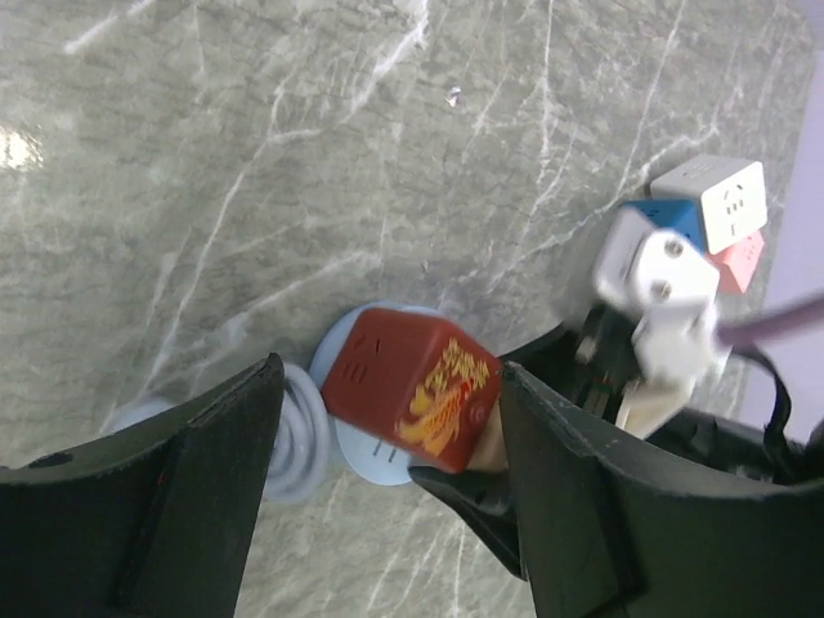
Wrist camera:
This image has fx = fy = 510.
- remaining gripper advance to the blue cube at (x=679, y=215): 221 millimeters
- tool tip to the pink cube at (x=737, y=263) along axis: 248 millimeters
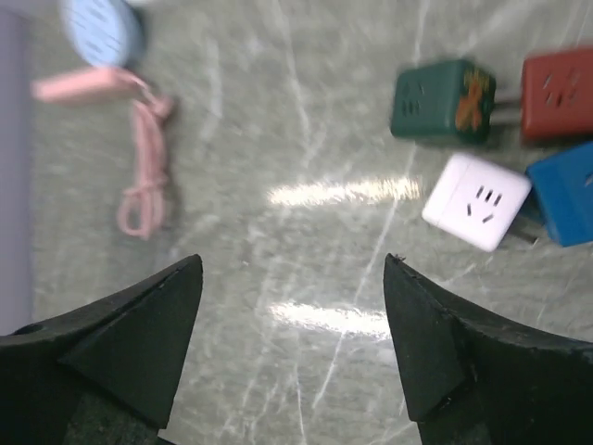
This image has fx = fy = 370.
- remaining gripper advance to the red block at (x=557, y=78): 139 millimeters
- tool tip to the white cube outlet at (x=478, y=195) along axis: 98 millimeters
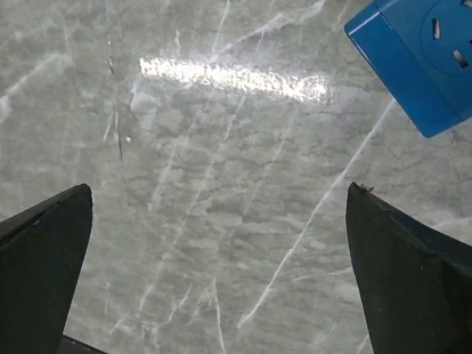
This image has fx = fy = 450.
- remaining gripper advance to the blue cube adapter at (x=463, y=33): 52 millimeters
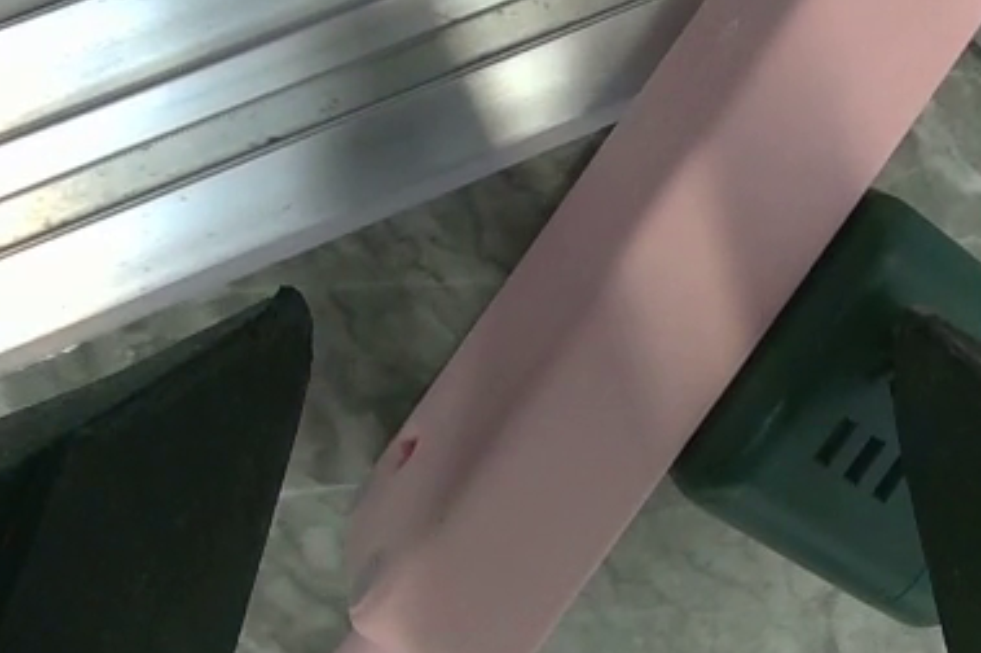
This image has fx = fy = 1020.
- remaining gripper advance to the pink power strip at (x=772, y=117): 17 millimeters
